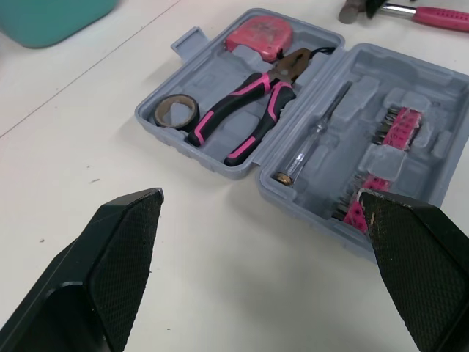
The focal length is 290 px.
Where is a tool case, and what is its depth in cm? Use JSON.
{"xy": [388, 78], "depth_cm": 26.9}
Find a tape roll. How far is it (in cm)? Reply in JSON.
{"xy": [187, 125], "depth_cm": 25.4}
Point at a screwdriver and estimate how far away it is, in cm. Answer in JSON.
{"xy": [289, 172], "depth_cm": 22.1}
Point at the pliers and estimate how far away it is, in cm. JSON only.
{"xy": [277, 81], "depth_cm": 27.1}
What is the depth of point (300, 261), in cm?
19.7
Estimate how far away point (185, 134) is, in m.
0.249
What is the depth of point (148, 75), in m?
0.316
